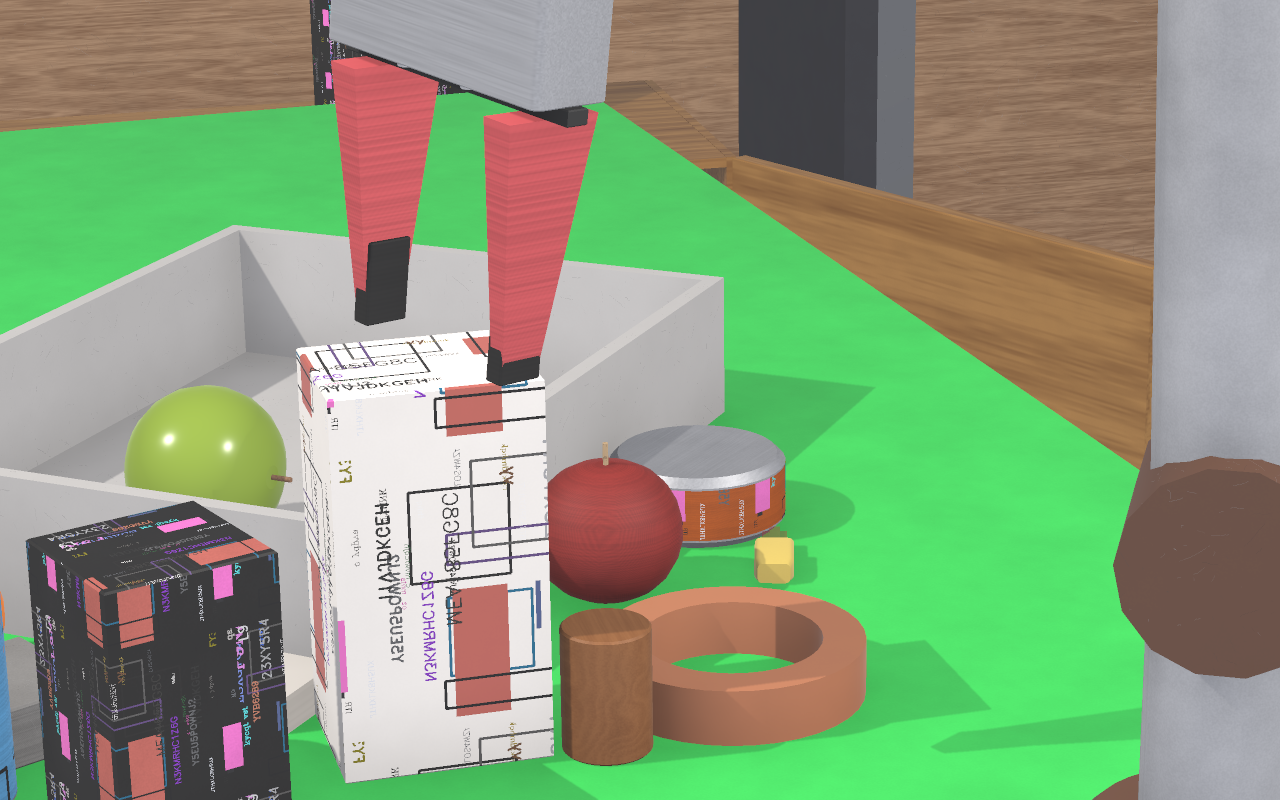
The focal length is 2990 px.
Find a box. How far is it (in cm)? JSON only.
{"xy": [425, 556], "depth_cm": 115.6}
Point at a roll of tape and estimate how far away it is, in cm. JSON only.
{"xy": [753, 697], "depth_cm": 119.9}
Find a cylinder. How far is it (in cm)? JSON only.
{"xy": [606, 686], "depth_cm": 117.7}
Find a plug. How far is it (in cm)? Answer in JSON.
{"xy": [774, 557], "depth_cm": 136.9}
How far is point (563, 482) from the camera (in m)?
1.332
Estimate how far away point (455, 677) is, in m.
1.175
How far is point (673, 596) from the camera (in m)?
1.294
